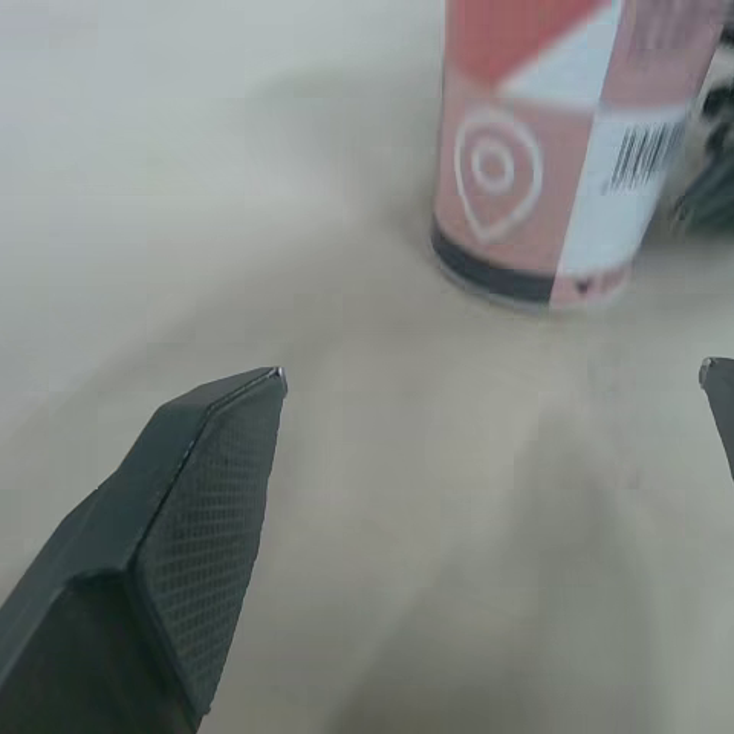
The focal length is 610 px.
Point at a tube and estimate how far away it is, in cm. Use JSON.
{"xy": [555, 153], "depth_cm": 14.0}
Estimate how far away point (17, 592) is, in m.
0.06
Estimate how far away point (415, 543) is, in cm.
12.1
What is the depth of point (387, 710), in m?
0.10
